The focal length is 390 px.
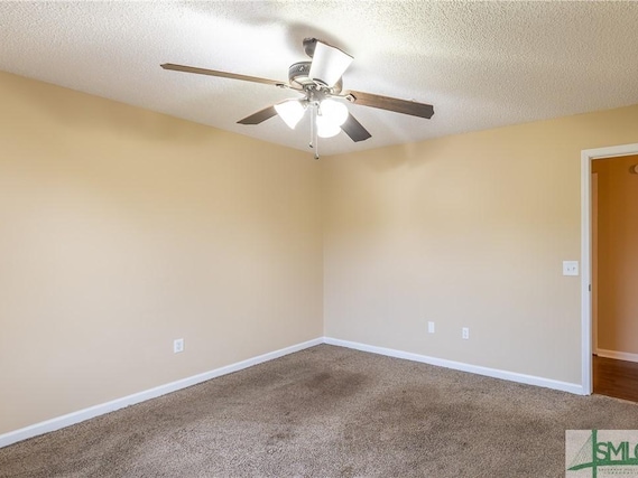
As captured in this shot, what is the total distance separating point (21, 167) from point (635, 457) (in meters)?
4.12

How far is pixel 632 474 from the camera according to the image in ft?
6.83

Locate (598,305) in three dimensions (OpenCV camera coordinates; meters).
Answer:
(3.15, 0.75, 4.37)

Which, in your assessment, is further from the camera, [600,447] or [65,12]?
[600,447]

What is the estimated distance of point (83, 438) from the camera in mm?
2527

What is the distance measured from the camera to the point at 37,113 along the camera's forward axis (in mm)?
2579

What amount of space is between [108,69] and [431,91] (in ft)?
6.90

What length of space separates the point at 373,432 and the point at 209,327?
1785 millimetres

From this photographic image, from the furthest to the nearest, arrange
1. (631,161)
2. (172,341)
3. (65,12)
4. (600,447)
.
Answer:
(631,161) > (172,341) > (600,447) > (65,12)

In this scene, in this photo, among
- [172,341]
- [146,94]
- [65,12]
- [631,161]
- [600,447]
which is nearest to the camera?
[65,12]

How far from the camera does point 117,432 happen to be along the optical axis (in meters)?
2.59

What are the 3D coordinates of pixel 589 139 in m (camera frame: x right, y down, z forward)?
(2.21, -0.82, 3.17)

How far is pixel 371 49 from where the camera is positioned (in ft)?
7.03

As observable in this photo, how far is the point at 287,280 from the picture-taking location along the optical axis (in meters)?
4.40

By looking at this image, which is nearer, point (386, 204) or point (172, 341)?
point (172, 341)

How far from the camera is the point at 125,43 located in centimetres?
208

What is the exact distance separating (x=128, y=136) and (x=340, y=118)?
183 centimetres

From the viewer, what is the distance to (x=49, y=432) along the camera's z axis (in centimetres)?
259

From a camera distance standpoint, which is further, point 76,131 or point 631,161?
point 631,161

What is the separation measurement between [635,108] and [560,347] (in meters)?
2.00

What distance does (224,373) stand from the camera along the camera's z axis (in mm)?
3704

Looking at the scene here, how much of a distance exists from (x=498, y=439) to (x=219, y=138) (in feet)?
10.7

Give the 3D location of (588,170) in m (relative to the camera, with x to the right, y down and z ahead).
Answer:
(2.21, -0.56, 3.18)
